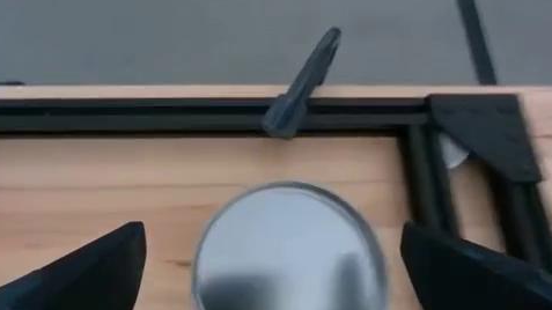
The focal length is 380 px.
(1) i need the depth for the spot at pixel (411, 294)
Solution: 235 mm
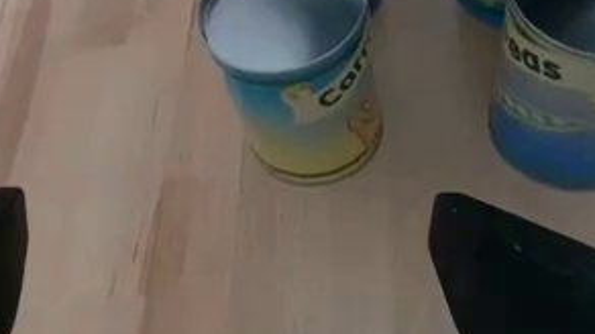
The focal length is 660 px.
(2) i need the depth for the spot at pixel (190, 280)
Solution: 365 mm
